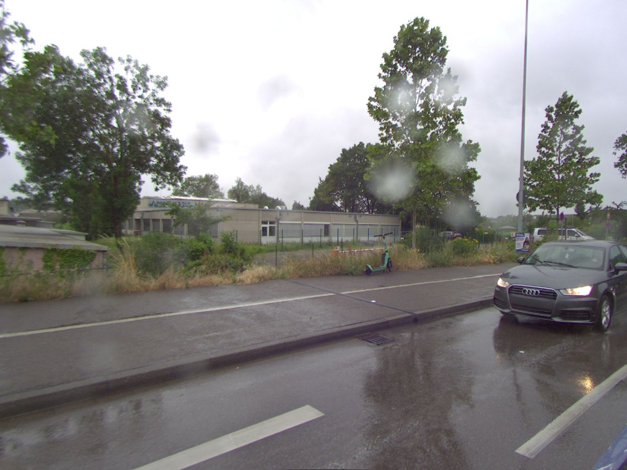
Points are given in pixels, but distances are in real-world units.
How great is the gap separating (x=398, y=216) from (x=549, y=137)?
3422 cm

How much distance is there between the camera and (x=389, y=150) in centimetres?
1515

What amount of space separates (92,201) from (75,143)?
4.24 meters

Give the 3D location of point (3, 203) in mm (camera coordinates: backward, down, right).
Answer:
(-52076, -4018, -40197)

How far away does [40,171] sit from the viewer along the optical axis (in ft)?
86.7

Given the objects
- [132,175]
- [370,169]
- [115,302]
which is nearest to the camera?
[115,302]

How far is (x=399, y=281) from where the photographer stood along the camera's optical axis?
10013 millimetres

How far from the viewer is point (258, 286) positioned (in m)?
8.53

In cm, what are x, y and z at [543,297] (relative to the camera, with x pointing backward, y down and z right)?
(-608, 96, 367)

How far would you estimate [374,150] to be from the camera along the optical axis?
14.0 metres

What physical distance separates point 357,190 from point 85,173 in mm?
45259

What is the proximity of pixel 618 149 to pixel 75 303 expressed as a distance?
57.8 metres

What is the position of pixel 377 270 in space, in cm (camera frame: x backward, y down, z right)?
(-1188, 105, 197)

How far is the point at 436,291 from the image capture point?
880cm

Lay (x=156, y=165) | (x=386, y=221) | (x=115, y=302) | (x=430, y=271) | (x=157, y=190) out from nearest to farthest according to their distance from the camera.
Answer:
(x=115, y=302) < (x=430, y=271) < (x=157, y=190) < (x=156, y=165) < (x=386, y=221)

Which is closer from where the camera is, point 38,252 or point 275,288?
point 275,288

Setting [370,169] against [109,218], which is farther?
[109,218]

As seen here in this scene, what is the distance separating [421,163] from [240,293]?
7.73m

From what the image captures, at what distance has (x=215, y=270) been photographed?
412 inches

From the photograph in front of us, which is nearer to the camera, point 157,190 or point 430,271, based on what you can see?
point 430,271

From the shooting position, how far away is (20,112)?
7794 millimetres

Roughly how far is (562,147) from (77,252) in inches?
988

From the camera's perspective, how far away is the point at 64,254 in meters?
16.9
